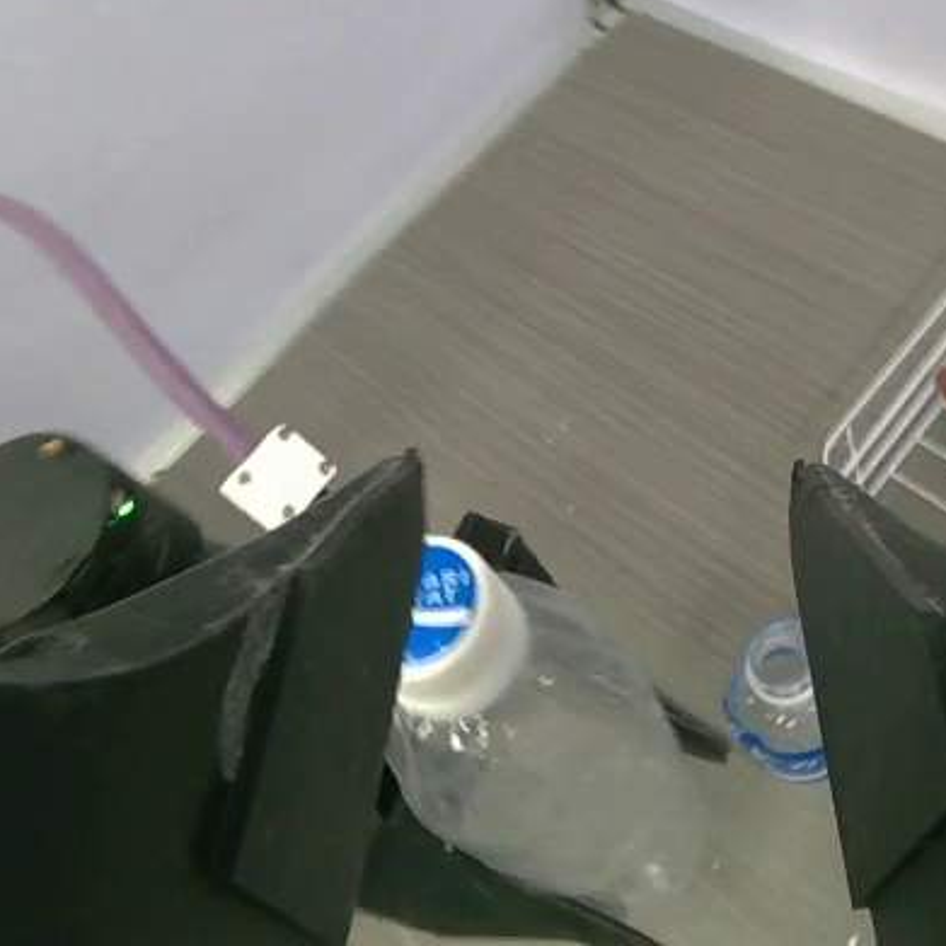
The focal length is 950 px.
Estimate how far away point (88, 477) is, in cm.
25.2
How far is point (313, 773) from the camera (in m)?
0.10
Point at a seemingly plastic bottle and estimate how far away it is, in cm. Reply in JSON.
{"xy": [531, 741], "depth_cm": 20.3}
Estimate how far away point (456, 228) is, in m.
0.81
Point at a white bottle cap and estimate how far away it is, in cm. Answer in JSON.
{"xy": [465, 649], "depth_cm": 17.6}
